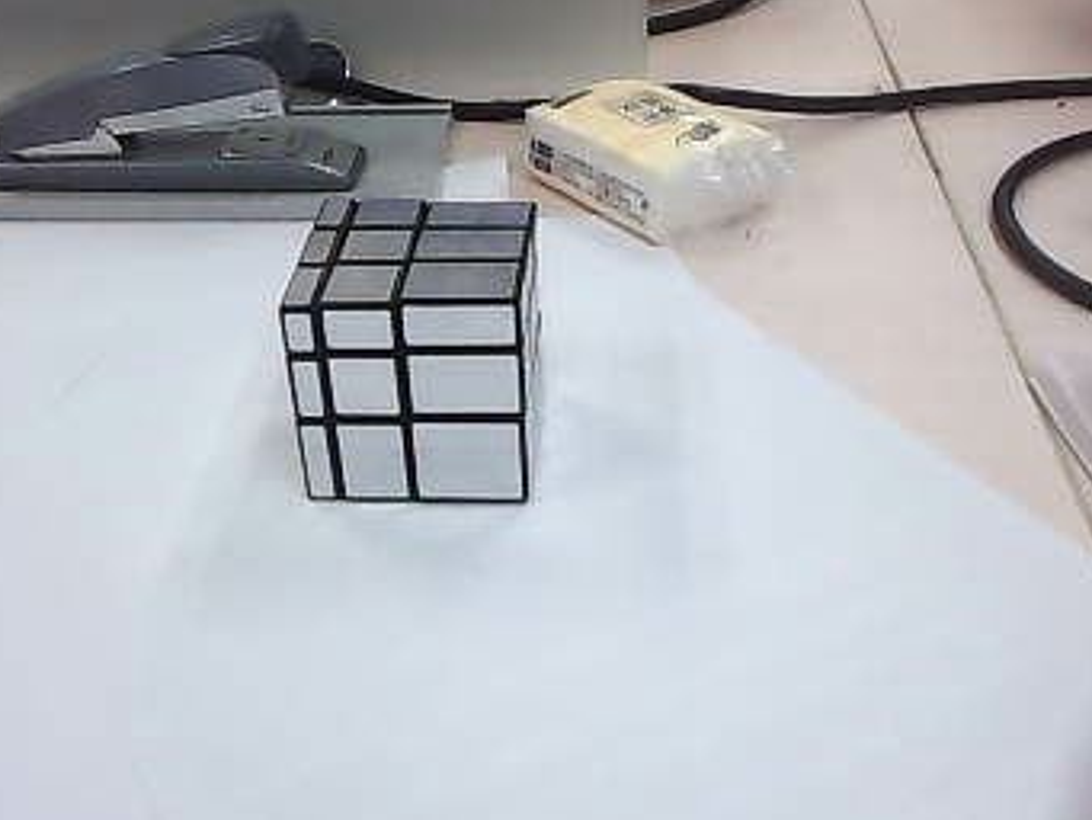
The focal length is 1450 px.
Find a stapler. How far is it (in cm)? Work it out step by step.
Location: (139, 120)
Opposite edges: (171, 56), (171, 190)
Size in pixels = 190 - 56 = 134 px
True size ≈ 4.7 cm
Depth = focal length × true size / size in pixels = 1450 × 4.7 / 134 = 50.9 cm
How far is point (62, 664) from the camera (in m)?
0.321
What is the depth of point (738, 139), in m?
0.482
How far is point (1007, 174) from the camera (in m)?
0.508
